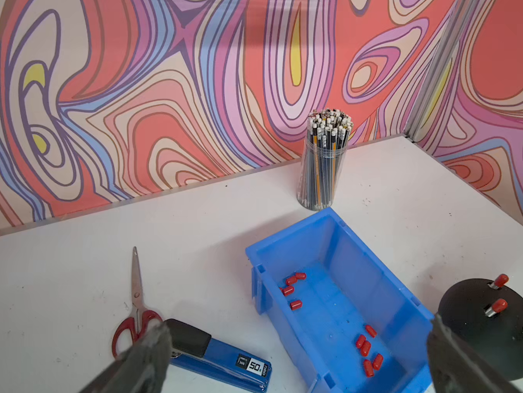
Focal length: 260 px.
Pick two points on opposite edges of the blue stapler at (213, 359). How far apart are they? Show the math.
Real span ≈ 5.1 cm
Edges: (207, 377), (220, 341)
Span in the image = √((220 − 207)² + (377 − 341)²) = 38 px
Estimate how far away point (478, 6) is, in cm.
64.5
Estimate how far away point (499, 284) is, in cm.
33.8
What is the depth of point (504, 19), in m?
0.607
